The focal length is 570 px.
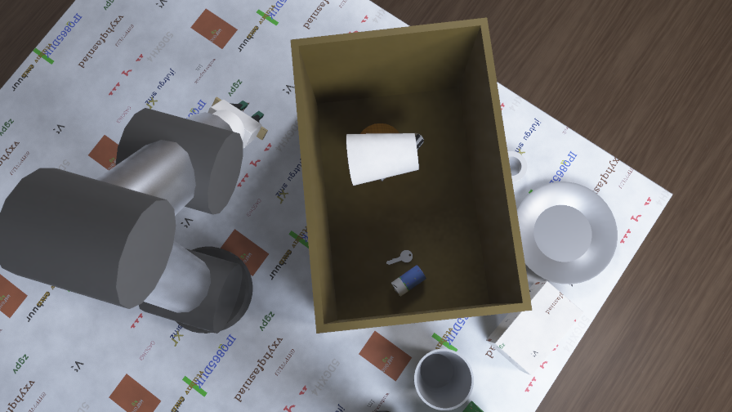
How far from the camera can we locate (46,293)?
925mm

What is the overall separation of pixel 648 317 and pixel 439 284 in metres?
1.037

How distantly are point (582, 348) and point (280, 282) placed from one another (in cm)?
108.5

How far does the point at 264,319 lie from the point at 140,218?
0.461 meters

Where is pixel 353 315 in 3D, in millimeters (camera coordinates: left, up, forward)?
(20, -172, 902)

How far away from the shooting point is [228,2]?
3.297 feet

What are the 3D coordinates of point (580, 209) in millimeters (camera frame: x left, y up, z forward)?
(-344, -6, 919)

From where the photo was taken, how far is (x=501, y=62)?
70.71 inches

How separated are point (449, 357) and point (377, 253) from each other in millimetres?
195

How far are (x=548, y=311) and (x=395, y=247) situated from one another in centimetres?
25.0

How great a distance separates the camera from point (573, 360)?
5.360ft

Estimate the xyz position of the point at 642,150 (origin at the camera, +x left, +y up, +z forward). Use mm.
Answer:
(-839, 170, 1735)

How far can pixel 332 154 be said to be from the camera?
94.9cm

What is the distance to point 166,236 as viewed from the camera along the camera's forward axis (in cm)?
54.3

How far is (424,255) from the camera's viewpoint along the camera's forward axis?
915mm

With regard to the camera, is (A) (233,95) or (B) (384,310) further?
(A) (233,95)

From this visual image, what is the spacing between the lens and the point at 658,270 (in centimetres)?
167.1

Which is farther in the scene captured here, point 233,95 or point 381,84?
point 233,95

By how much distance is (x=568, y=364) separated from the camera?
1.632 meters

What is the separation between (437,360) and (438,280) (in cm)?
12.3
